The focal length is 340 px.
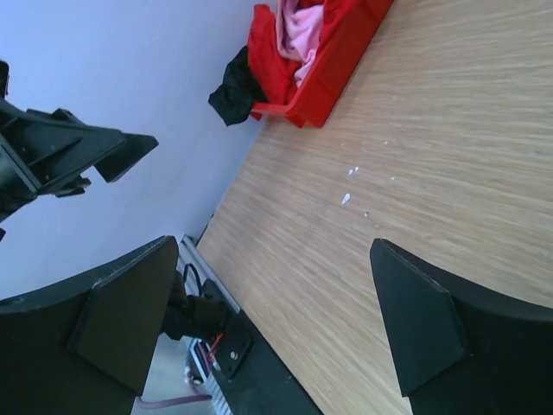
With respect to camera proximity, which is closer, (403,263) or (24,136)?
(403,263)

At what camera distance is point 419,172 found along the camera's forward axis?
0.386 meters

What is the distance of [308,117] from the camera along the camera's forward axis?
0.543m

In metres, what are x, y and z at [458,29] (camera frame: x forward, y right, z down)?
(0.427, 0.230, -0.226)

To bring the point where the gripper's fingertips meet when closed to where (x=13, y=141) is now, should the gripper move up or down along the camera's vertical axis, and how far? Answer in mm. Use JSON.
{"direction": "up", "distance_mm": 73}

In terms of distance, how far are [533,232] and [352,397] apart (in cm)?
22.6

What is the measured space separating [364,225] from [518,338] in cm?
36.1

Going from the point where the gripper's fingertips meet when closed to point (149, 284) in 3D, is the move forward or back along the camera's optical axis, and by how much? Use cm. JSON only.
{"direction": "back", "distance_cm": 3.0}

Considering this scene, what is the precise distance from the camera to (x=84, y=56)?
62.6 cm

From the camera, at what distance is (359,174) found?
0.458 meters

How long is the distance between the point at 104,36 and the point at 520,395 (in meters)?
0.768

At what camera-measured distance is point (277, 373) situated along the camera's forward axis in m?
0.422

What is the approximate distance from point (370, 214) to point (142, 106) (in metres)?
0.530

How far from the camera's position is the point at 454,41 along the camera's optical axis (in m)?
0.424

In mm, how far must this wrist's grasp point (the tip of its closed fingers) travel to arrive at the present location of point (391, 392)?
248

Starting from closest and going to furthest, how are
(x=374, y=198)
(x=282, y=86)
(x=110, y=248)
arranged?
(x=374, y=198), (x=282, y=86), (x=110, y=248)

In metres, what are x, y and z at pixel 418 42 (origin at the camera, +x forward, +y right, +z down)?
(0.474, 0.199, -0.232)

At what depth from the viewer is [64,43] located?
0.607 meters

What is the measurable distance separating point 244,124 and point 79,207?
401 millimetres

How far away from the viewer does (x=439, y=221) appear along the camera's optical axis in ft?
1.125

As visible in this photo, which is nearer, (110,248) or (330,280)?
(330,280)

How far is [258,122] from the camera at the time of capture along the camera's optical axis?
81.6 cm

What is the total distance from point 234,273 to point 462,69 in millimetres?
451

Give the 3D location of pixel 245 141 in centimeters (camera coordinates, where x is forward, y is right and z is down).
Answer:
(82.3, -7.8, -16.0)

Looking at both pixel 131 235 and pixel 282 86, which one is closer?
pixel 282 86

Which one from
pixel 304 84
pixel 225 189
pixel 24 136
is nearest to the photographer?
pixel 24 136

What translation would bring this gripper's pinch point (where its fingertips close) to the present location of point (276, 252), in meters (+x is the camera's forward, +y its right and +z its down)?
(0.378, 0.000, 0.052)
